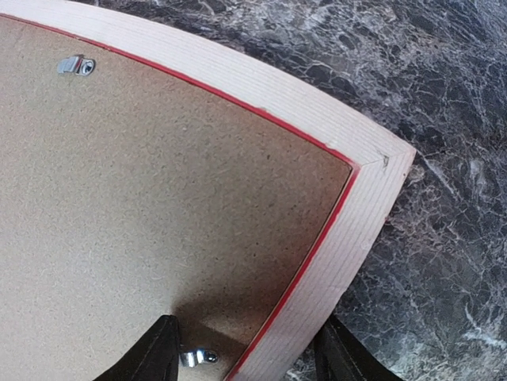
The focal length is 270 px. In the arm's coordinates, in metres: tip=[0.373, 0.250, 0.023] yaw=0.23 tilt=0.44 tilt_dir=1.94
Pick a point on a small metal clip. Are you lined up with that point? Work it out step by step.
Small metal clip: at (78, 65)
Spot straight below the gripper: (248, 322)
Offset right in the picture: about -0.081 m
Offset up in the picture: about 0.111 m
Picture right, in the arm's axes = (cos(yaw), sin(yaw)) = (cos(0.23), sin(0.23)) = (0.974, 0.228)
Picture up, in the arm's axes = (-sin(yaw), cos(yaw)) = (-0.228, 0.974)
Move = offset right * picture right + offset up * picture up = -0.081 * (0.974, 0.228) + 0.111 * (-0.228, 0.974) = (-0.104, 0.090) m
Target = tip + move = (0.373, 0.250) + (-0.104, 0.090) = (0.269, 0.340) m
Distance to move = sqrt((-0.104)^2 + 0.090^2) = 0.138 m
Lined up (within 0.02 m)? 0.138 >= 0.02, so no
